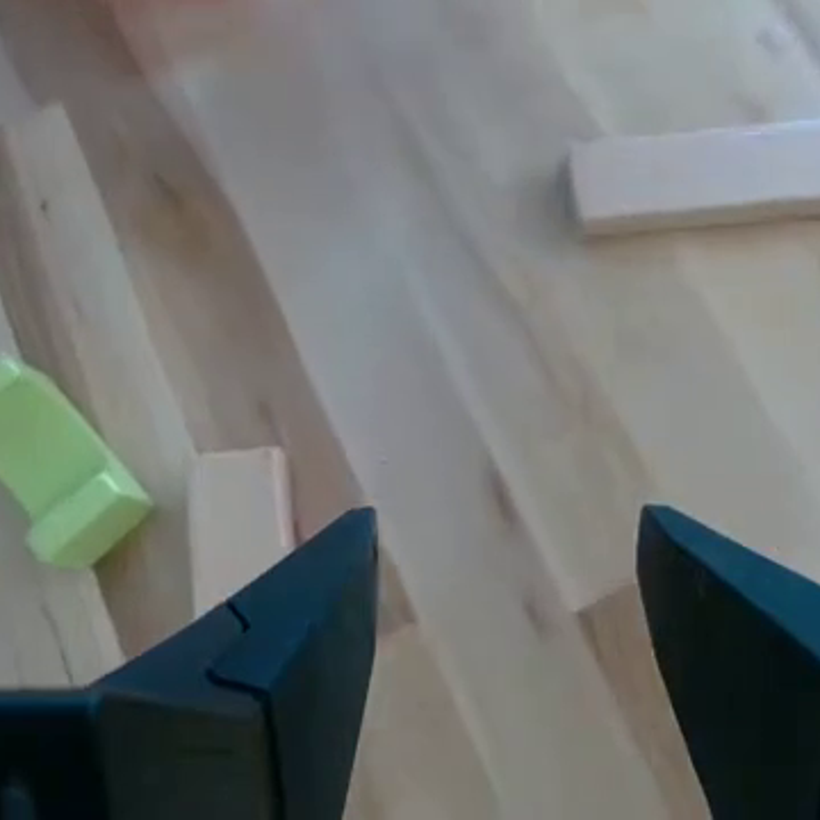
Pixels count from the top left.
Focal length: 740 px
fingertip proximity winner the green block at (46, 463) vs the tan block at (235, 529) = tan block
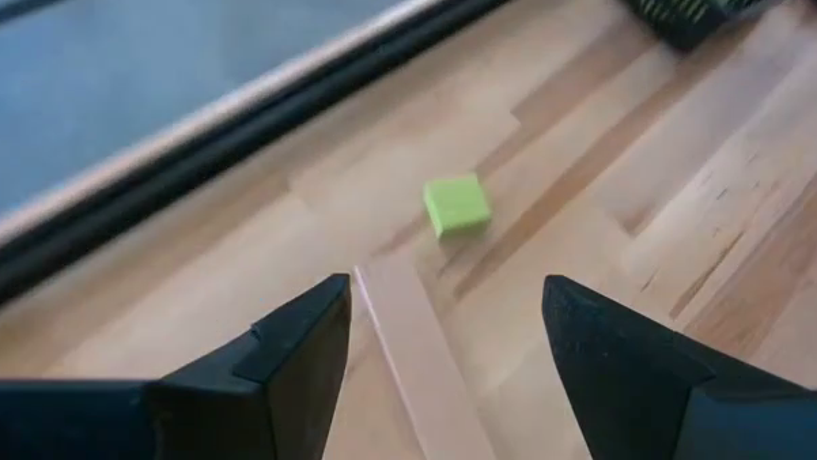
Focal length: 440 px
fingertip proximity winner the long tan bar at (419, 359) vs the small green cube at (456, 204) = long tan bar
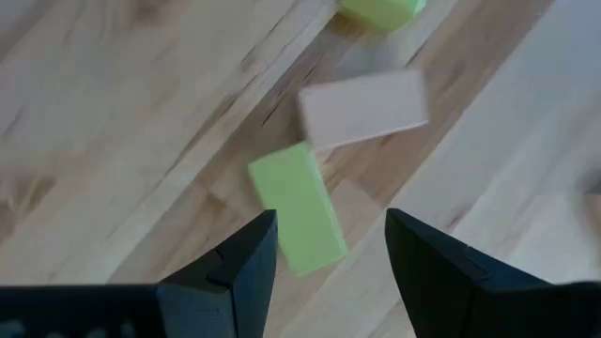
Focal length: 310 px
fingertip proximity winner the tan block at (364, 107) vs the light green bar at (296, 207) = light green bar
